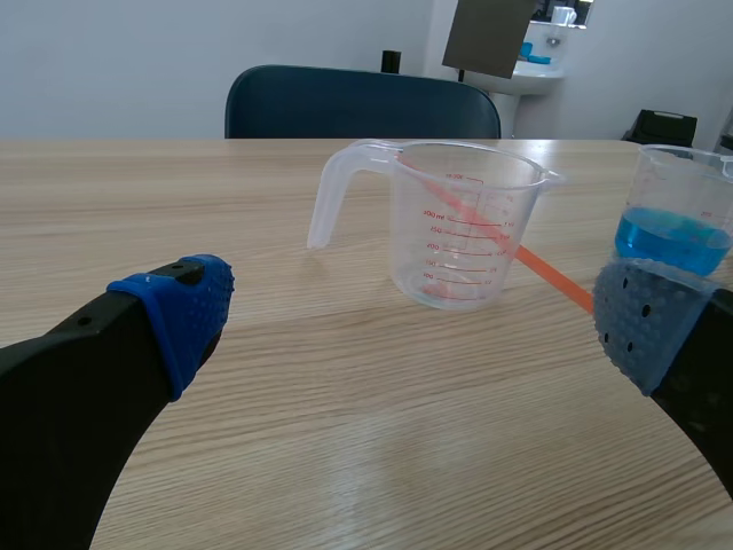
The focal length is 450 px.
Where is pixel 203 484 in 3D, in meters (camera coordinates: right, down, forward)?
(-0.062, 0.075, 0.167)

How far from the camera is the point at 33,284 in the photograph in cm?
26.2

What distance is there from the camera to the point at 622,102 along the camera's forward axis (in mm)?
2309

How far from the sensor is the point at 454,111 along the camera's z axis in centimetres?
72.9

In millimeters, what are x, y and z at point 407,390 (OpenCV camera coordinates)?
(18, 53, 222)

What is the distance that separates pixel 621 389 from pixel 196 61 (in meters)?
1.755

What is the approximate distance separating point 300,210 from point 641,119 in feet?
7.642

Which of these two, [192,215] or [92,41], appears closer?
[192,215]

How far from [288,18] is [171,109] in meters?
0.555

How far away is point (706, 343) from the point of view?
0.263 ft

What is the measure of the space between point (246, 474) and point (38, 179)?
37.4cm

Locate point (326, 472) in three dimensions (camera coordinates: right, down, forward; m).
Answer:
(-0.017, 0.075, 0.177)

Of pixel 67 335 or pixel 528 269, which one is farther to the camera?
pixel 528 269

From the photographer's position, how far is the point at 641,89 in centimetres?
229.9

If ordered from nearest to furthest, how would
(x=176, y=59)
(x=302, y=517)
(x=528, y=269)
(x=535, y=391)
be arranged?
(x=302, y=517) < (x=535, y=391) < (x=528, y=269) < (x=176, y=59)

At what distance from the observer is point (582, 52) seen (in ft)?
7.326

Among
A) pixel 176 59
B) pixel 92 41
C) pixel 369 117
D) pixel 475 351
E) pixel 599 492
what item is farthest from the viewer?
pixel 176 59

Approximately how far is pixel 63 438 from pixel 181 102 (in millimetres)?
1815

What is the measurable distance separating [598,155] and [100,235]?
0.704 metres

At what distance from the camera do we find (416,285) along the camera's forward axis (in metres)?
0.285

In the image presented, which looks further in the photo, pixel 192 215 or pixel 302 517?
pixel 192 215

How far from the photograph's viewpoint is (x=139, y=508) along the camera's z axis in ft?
0.512

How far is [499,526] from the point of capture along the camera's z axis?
0.543 feet
